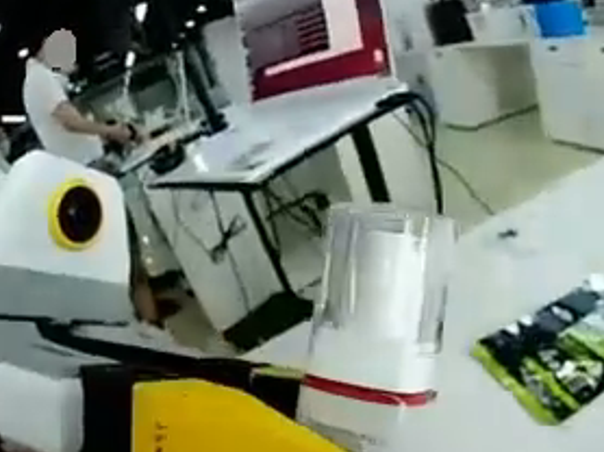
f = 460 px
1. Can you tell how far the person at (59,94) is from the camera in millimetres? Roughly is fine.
1843
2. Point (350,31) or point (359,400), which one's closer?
point (359,400)
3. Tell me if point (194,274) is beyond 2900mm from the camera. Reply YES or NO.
NO
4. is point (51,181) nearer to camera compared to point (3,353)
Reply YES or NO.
NO
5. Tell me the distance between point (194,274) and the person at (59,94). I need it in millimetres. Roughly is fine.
1063
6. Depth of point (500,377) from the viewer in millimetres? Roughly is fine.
318
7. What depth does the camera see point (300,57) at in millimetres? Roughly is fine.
673
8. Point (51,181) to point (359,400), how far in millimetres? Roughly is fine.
138
